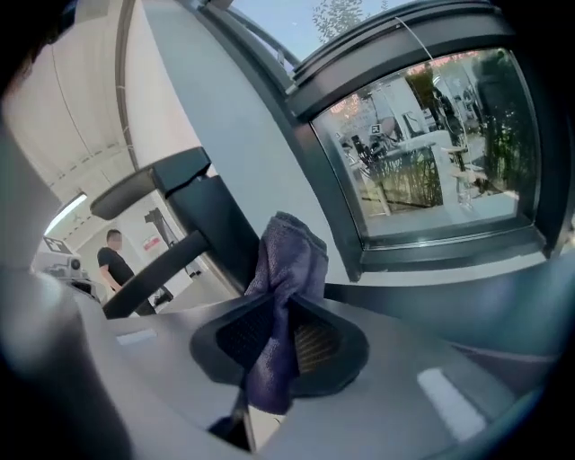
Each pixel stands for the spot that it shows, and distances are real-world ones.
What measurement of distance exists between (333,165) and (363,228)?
0.292m

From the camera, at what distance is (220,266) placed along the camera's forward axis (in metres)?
0.094

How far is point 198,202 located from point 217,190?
0.061 feet

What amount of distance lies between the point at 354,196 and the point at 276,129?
0.378 m

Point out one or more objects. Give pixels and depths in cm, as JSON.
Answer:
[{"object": "cloth", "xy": [283, 269], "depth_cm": 10.6}]

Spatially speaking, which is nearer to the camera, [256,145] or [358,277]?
[256,145]

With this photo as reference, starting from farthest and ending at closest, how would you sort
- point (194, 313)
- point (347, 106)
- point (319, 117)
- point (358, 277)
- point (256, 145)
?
point (358, 277), point (319, 117), point (347, 106), point (256, 145), point (194, 313)

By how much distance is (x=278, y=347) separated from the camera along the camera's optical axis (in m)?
0.095

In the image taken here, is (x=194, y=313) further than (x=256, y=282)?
No

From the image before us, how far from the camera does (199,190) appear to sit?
0.289 feet

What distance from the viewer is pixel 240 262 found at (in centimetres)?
10.4

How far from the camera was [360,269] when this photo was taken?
489mm

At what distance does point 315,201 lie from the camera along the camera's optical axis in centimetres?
37.1

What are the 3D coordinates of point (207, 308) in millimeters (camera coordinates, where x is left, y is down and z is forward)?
(46, 49, 68)

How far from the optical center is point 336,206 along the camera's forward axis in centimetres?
42.4

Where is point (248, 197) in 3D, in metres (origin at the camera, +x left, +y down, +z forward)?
(0.065, -0.053, 0.235)

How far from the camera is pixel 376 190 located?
1.508 ft

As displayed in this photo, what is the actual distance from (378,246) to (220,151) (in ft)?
2.009
